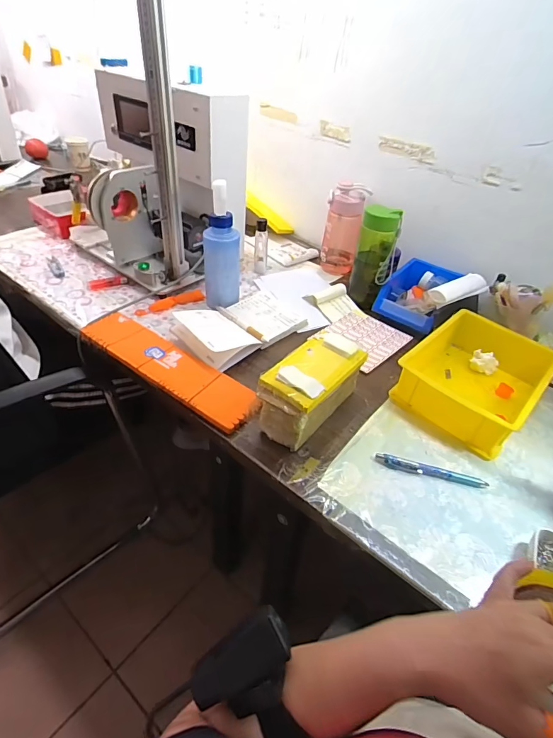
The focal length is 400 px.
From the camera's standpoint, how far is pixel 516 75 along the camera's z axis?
2.134 ft

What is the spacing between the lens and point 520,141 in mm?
669

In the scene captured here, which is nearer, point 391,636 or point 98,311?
point 391,636

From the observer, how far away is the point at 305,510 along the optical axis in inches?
19.31

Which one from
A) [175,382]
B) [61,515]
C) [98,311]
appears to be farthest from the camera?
[61,515]

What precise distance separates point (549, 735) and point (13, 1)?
2.095 metres

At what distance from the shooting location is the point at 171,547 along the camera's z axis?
1.062 metres

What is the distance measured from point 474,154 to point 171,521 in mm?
1096

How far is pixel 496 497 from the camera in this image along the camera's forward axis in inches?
19.88

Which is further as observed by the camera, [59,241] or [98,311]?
[59,241]

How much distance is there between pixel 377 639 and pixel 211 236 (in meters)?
0.627

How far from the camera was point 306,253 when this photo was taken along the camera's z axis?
0.962 meters

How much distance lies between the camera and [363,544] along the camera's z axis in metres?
0.449

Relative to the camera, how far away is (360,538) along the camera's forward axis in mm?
455

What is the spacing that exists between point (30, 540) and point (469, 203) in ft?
4.148

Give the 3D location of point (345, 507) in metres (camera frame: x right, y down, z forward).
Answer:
(0.083, 0.164, 0.480)

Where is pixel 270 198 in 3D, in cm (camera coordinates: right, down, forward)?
(-1.4, -44.4, 104.2)

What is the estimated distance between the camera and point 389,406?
2.015 feet

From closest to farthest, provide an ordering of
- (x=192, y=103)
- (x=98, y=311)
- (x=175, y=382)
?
(x=175, y=382), (x=192, y=103), (x=98, y=311)

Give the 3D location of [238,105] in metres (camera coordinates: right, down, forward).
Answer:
(-0.067, -0.464, 0.704)

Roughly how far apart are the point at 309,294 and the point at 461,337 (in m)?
0.302

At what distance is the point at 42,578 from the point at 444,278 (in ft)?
3.854

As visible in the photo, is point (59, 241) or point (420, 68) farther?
point (59, 241)
